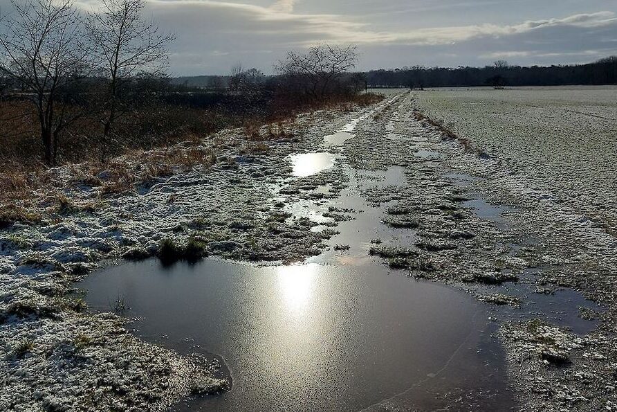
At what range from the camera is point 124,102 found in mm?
18328

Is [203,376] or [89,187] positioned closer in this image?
[203,376]

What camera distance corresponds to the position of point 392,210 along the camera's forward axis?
9.73m

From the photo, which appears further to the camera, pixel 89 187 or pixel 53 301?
pixel 89 187

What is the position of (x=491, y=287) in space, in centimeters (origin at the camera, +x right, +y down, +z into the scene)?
(246, 109, 616)

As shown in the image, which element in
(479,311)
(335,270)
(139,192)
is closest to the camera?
(479,311)

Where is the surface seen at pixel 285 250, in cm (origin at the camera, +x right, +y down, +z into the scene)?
(-38, 72, 750)

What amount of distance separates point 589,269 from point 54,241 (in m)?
8.08

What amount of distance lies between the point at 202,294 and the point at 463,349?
3305 mm

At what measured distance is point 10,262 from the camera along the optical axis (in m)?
6.55

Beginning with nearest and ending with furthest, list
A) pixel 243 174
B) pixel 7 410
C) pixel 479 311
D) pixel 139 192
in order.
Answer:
pixel 7 410
pixel 479 311
pixel 139 192
pixel 243 174

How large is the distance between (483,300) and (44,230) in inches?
276

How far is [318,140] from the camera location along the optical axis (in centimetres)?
2053

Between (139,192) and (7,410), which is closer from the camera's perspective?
(7,410)

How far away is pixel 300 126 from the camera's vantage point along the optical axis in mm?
24594

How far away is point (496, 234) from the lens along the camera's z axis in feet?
26.4

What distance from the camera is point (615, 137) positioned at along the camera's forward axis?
1989cm

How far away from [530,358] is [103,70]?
17.4 metres

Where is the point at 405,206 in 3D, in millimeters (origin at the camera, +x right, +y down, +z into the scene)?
(2125, 0, 10039)

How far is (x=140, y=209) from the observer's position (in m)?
9.33

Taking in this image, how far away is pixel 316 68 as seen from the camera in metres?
52.3

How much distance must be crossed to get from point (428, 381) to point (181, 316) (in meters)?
2.94

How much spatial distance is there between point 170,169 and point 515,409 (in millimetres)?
10464
